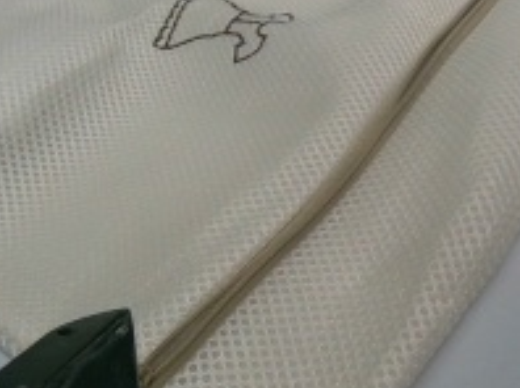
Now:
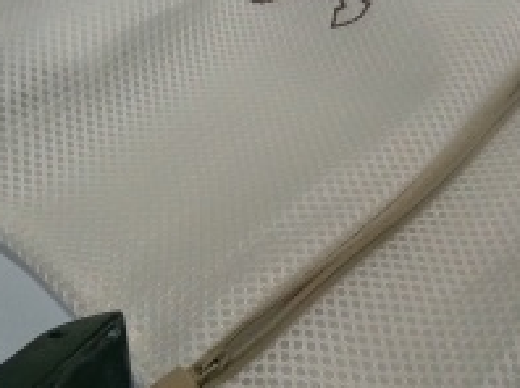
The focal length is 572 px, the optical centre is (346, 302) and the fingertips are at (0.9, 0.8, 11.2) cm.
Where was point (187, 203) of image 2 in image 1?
[111, 241]
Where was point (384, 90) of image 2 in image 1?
[285, 113]
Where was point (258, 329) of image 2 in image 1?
[178, 345]
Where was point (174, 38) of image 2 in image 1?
[90, 92]
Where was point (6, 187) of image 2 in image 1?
out of view
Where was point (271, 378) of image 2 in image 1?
out of view
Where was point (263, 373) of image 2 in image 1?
[186, 384]
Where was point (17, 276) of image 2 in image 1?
out of view
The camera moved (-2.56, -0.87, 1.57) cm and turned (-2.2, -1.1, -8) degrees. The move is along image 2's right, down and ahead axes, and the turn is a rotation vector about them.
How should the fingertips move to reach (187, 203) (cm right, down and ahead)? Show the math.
Same point in image 1: (111, 241)
Lens distortion: small
With the camera's turn undone = (111, 241) rotated by (2.2, 1.1, 8) degrees = (135, 188)
Disparity in x = 135 − 187 = -52 px
Pixels from centre = 135 − 346 = -211 px
Depth = (focal length × move right − pixels from centre × move ahead) / disparity = (572 × (-2.56) − (-211) × 1.57) / (-52) = (-1464.32 − (-331.27)) / (-52) = -1133.05 / (-52) = 21.8 cm
Right of the camera = (x − centre x) × depth / focal length = (187 − 346) × 21.8 / 572 = -6.1 cm
Down from the camera = (y − centre y) × depth / focal length = (203 − 302) × 21.8 / 572 = -3.8 cm
From the fingertips = (right, down, depth) − fingertips = (-6.1, -3.8, 21.8) − (0.9, 0.8, 11.2) = (-7.0, -4.6, 10.6) cm
Between the fingers? no
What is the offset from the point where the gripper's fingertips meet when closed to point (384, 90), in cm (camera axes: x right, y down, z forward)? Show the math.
Same point in image 1: (285, 113)
Lens distortion: small
With the camera's turn undone = (285, 113) rotated by (2.2, 1.1, 8) degrees = (324, 83)
Disparity in x = 324 − 384 = -60 px
Pixels from centre = 324 − 346 = -22 px
Depth = (focal length × move right − pixels from centre × move ahead) / disparity = (572 × (-2.56) − (-22) × 1.57) / (-60) = (-1464.32 − (-34.54)) / (-60) = -1429.78 / (-60) = 23.8 cm
Right of the camera = (x − centre x) × depth / focal length = (384 − 346) × 23.8 / 572 = 1.6 cm
Down from the camera = (y − centre y) × depth / focal length = (90 − 302) × 23.8 / 572 = -8.8 cm
From the fingertips = (right, down, depth) − fingertips = (1.6, -8.8, 23.8) − (0.9, 0.8, 11.2) = (0.7, -9.6, 12.6) cm
Between the fingers? no
